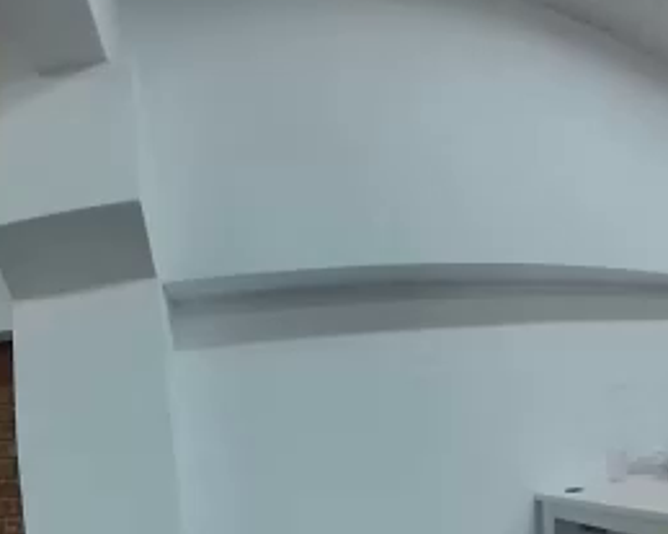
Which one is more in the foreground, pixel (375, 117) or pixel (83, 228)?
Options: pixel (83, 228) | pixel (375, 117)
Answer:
pixel (83, 228)
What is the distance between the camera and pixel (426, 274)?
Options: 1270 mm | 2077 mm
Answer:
1270 mm
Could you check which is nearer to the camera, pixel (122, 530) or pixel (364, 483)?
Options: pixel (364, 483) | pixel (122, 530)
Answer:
pixel (122, 530)
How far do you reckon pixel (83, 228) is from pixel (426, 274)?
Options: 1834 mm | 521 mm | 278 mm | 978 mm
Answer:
978 mm
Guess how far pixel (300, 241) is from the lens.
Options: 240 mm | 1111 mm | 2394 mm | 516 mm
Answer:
1111 mm
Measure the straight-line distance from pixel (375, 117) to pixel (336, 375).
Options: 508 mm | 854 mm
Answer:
854 mm
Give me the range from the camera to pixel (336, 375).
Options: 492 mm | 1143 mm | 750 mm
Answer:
1143 mm
